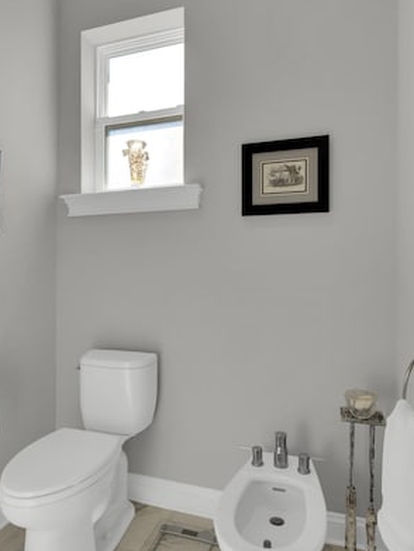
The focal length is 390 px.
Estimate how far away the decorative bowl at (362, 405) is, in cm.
143.8
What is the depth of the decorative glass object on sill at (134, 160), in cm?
212.9
